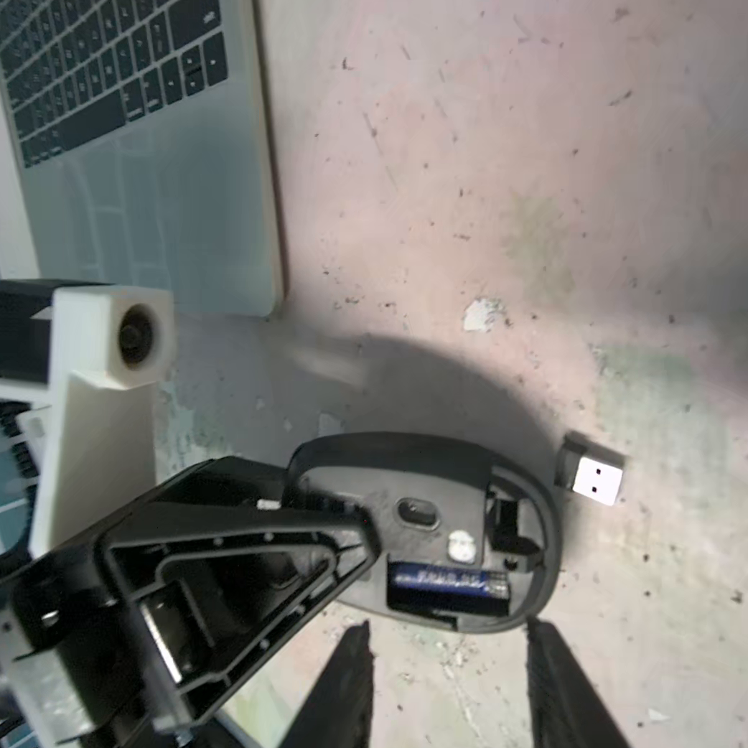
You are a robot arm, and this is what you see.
**Question:** To shift a zoomed-in viewing window from the battery near (447, 583) over to the wireless mouse receiver near (591, 476), would the window move right or left?
**Answer:** Right.

**Question:** Which side edge, left or right, would the wireless mouse receiver near (591, 476) leave the frame through if it took the longest horizontal path out?
**Answer:** Left.

